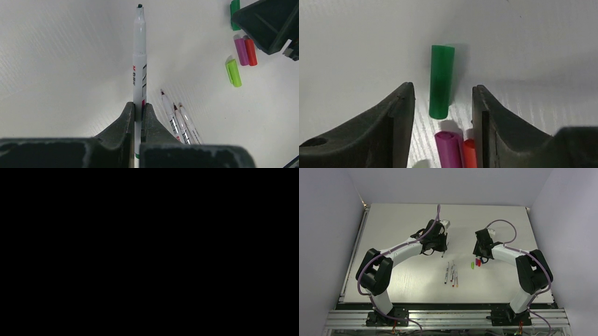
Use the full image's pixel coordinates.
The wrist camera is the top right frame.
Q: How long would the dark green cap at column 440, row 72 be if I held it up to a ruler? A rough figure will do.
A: 4 cm.
